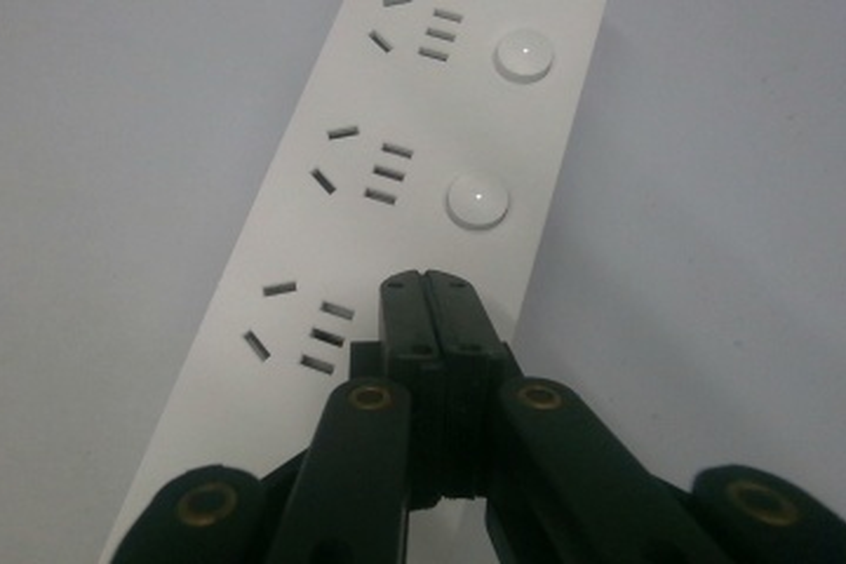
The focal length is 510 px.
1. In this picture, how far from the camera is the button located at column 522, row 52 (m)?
0.129 metres
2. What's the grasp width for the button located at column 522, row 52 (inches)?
0.6 inches
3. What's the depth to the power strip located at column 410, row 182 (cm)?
12.2 centimetres
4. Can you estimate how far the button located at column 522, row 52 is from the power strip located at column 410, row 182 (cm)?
4.6 centimetres
